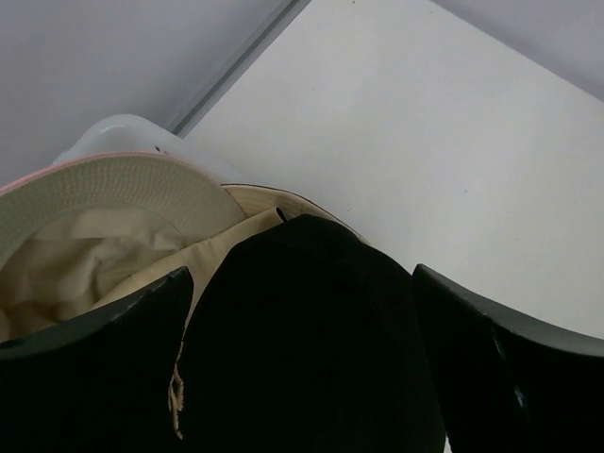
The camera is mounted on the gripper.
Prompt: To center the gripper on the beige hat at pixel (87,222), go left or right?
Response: left

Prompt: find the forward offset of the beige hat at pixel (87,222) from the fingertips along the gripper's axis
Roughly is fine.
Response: approx. 9cm

